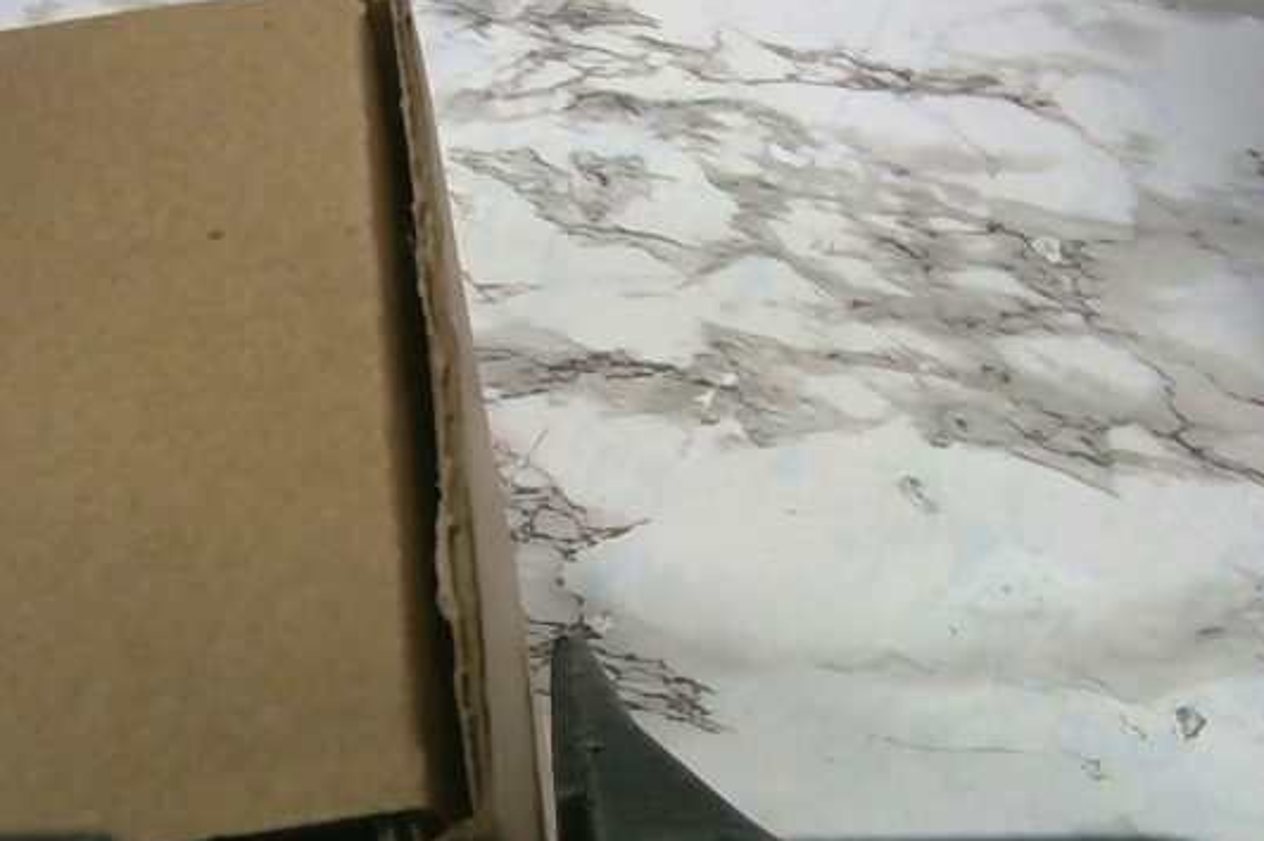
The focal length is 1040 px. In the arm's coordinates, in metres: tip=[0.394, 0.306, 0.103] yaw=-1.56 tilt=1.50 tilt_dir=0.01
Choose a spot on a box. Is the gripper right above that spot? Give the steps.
Box: at (13, 376)
Going straight down, the gripper lands at: (518, 662)
Offset right in the picture ≈ -0.017 m
Offset up in the picture ≈ -0.033 m, after correcting for the viewing angle (in raw pixels, the point is above the landing spot)
Picture right, in the arm's axes = (cos(yaw), sin(yaw)) = (cos(-1.56), sin(-1.56)) = (0.011, -1.000)
Picture up, in the arm's axes = (-sin(yaw), cos(yaw)) = (1.000, 0.011)
Move = offset right × picture right + offset up × picture up = -0.017 × (0.011, -1.000) + (-0.033) × (1.000, 0.011) = (-0.033, 0.017) m
Goal = tip + move = (0.394, 0.306) + (-0.033, 0.017) = (0.361, 0.323) m
Distance to move = √((-0.033)² + 0.017²) = 0.037 m
Lined up (within 0.02 m)? 0.037 ≥ 0.02, so no
